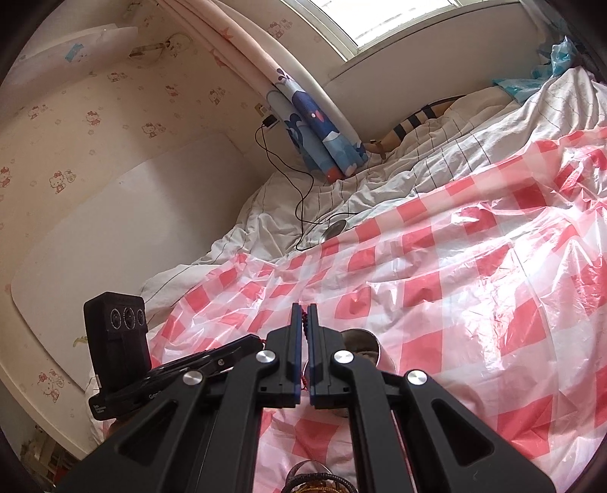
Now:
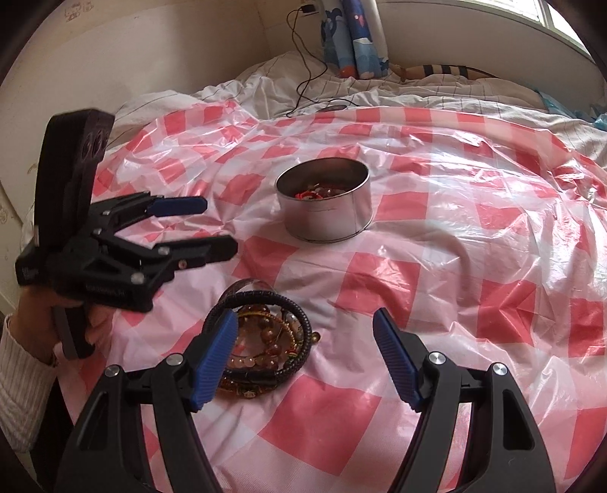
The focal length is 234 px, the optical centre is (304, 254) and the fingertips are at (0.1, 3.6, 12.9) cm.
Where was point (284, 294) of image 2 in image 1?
[334, 468]
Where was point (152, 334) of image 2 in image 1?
out of view
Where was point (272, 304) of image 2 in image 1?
[326, 479]
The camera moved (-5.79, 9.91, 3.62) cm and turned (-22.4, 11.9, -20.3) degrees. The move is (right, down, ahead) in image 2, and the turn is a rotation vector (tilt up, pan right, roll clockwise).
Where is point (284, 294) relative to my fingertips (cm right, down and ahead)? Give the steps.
Match in image 1: (334, 468)
Lens distortion: too large to triangulate
Estimated depth ~ 19.3 cm
Right of the camera = (x - centre x) * depth / focal length = (284 - 304) * 19.3 / 234 = -1.6 cm
Down from the camera = (y - centre y) * depth / focal length = (294 - 254) * 19.3 / 234 = 3.3 cm
Offset = (right, down, depth) - fingertips = (-1.6, 3.3, 19.3) - (0.1, 3.6, 12.9) = (-1.7, -0.3, 6.4) cm
Between the fingers? no
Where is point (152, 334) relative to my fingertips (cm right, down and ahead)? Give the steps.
Match in image 1: out of view, so can't triangulate
Estimated depth ~ 17.5 cm
Right of the camera ~ -14.2 cm
Down from the camera ~ 7.5 cm
Offset = (right, down, depth) - fingertips = (-14.2, 7.5, 17.5) - (0.1, 3.6, 12.9) = (-14.3, 3.9, 4.6) cm
Between the fingers? no
